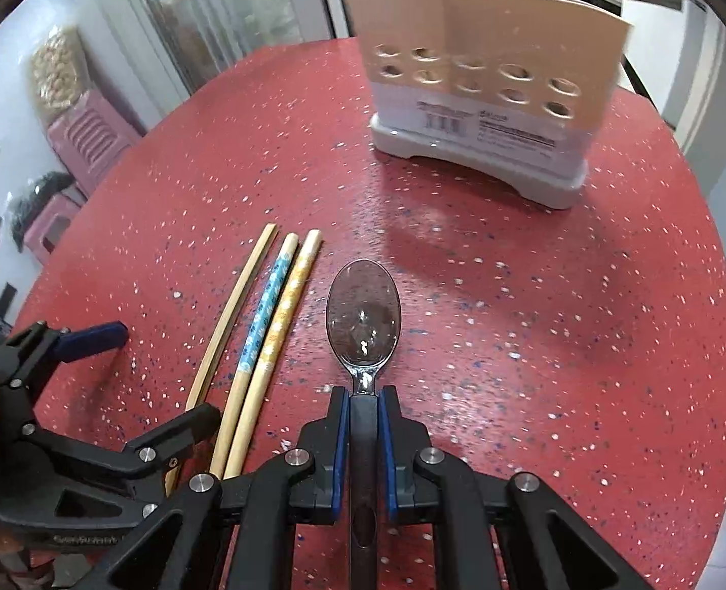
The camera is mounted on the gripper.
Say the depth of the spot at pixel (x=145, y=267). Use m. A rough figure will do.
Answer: 0.20 m.
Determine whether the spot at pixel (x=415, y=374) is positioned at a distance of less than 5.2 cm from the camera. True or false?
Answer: False.
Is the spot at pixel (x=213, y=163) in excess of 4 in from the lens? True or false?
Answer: True.
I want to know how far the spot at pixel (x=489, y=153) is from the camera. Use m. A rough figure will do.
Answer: 0.16 m.
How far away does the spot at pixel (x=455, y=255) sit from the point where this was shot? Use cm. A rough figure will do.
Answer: 15 cm.
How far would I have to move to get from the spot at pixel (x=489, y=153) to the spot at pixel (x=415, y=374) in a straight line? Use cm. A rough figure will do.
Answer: 13 cm.
